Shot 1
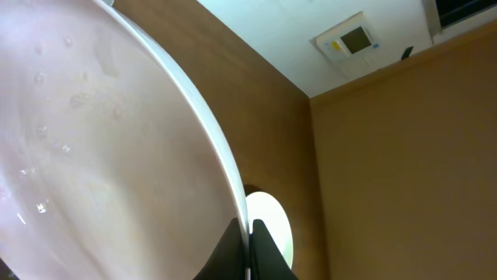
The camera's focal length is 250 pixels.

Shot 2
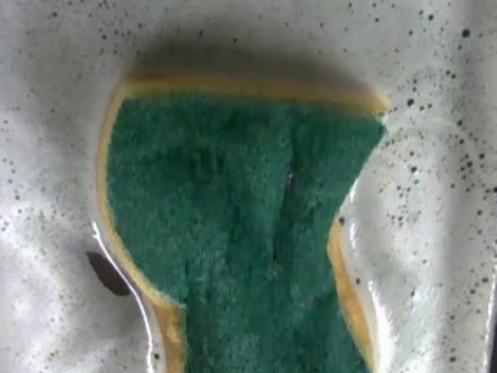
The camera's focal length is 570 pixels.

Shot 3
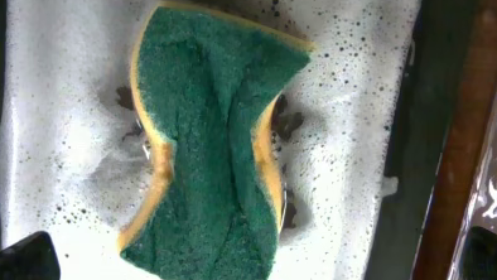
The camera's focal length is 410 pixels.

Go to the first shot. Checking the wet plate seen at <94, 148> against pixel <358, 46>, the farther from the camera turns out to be pixel <358, 46>.
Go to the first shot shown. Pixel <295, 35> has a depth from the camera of 0.636 m.
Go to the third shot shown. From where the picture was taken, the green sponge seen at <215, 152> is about 0.162 m away.
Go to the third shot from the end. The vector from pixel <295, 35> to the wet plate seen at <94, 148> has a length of 0.619 m.
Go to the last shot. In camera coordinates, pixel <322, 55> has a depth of 0.186 m.
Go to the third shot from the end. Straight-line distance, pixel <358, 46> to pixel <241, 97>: 0.346 m.
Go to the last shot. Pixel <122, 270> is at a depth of 0.206 m.
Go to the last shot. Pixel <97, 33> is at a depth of 0.174 m.
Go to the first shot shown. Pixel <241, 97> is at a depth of 0.573 m.
